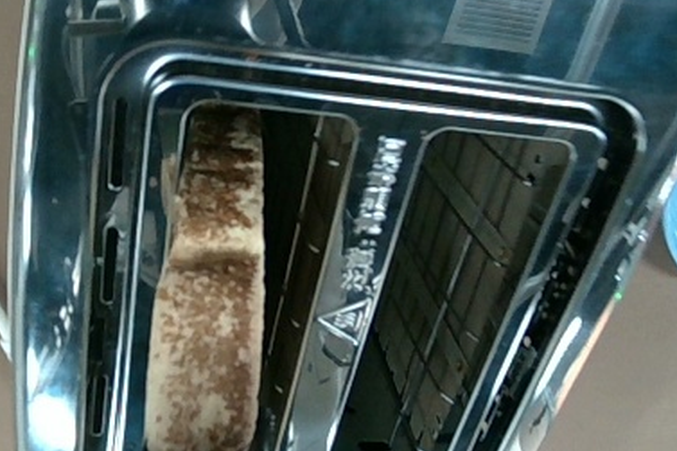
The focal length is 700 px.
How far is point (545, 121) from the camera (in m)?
0.151
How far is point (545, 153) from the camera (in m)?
0.164
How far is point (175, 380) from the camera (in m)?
0.124
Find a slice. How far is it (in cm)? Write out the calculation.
Location: (211, 306)
Opposite edges: (148, 355), (260, 363)
Span in the image = √((260 − 148)² + (363 − 355)²) = 112 px
Real span ≈ 2.1 cm
Distance from the camera = focal length × real span ÷ span in the image = 700 × 2.1 ÷ 112 = 13.1 cm
